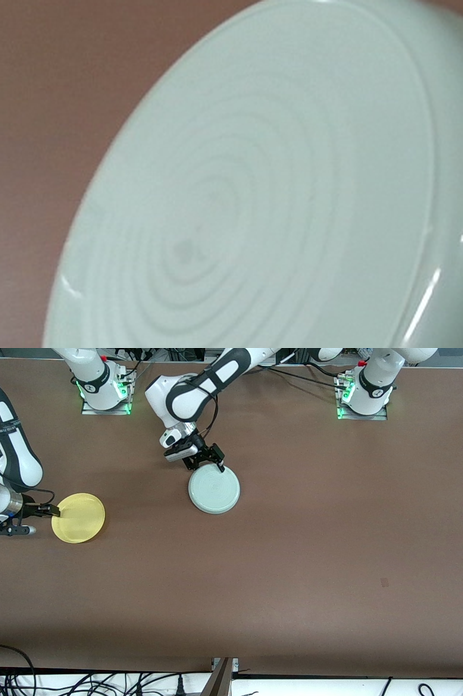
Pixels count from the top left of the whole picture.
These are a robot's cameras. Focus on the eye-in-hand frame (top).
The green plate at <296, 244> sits 13.4 cm from the camera.
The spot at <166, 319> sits 16.0 cm from the camera.
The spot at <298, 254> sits 13.2 cm from the camera.
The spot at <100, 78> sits 28.0 cm from the camera.
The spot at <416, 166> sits 11.6 cm from the camera.
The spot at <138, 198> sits 19.5 cm from the camera.
